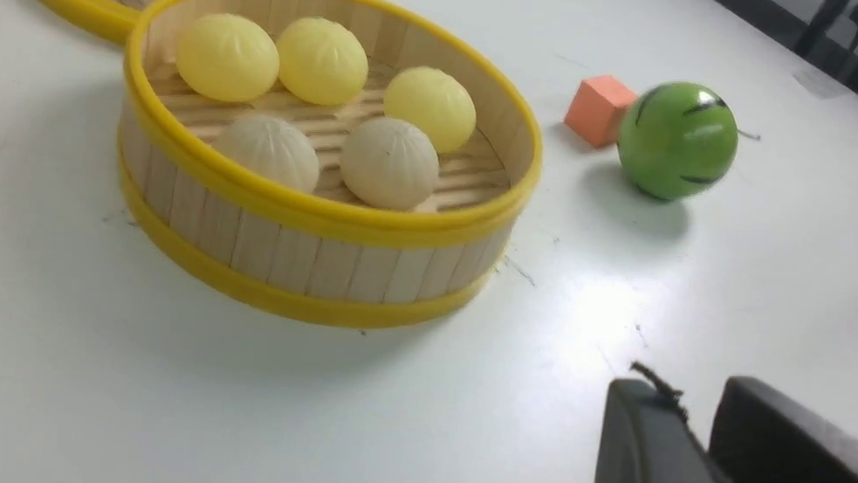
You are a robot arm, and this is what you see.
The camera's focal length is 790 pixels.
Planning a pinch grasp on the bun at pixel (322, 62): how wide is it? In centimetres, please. 5.1 centimetres.
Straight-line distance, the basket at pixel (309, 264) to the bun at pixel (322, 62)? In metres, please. 0.145 metres.
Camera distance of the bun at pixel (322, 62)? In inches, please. 17.6 inches.
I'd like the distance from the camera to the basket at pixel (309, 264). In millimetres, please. 354 millimetres.
